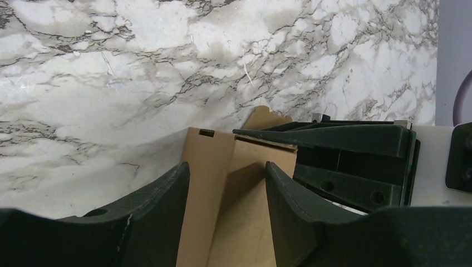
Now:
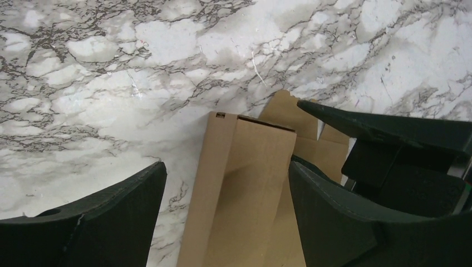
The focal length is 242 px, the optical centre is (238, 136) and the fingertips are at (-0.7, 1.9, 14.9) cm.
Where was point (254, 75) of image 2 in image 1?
[243, 75]
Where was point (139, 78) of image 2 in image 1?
[117, 64]
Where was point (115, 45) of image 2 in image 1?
[87, 17]
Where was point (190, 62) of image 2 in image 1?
[179, 51]
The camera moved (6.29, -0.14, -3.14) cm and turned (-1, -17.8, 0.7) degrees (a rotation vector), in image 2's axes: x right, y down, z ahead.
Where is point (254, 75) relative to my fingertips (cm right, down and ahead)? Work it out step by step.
Match in image 1: (243, 75)
Lens distortion: small
With the camera's turn undone = (243, 75) rotated by (1, 17.8, -0.7) degrees = (321, 66)
Shift in x = 321 - 254 = 67 px
Pixels from centre = 321 - 238 = 83 px
Depth = (focal length * move right - pixels from centre * move ahead) / shift = (242 * 6.29 - 83 * (-3.14)) / 67 = (1522.18 - (-260.62)) / 67 = 1782.8 / 67 = 26.6 cm
Right of the camera = (x - centre x) * depth / focal length = (254 - 238) * 26.6 / 242 = 1.8 cm
Down from the camera = (y - centre y) * depth / focal length = (75 - 136) * 26.6 / 242 = -6.7 cm
From the fingertips = (right, down, depth) - fingertips = (1.8, -6.7, 26.6) - (-0.7, 1.9, 14.9) = (2.5, -8.6, 11.7) cm
Between the fingers? no
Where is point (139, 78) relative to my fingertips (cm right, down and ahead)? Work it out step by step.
Match in image 1: (117, 64)
Lens distortion: small
With the camera's turn undone = (117, 64) rotated by (1, 17.8, -0.7) degrees = (200, 67)
Shift in x = 200 - 139 = 61 px
Pixels from centre = 200 - 238 = -38 px
Depth = (focal length * move right - pixels from centre * move ahead) / shift = (242 * 6.29 - (-38) * (-3.14)) / 61 = (1522.18 - 119.32) / 61 = 1402.86 / 61 = 23.0 cm
Right of the camera = (x - centre x) * depth / focal length = (139 - 238) * 23.0 / 242 = -9.4 cm
Down from the camera = (y - centre y) * depth / focal length = (78 - 136) * 23.0 / 242 = -5.5 cm
From the fingertips = (right, down, depth) - fingertips = (-9.4, -5.5, 23.0) - (-0.7, 1.9, 14.9) = (-8.7, -7.4, 8.1) cm
Between the fingers? no
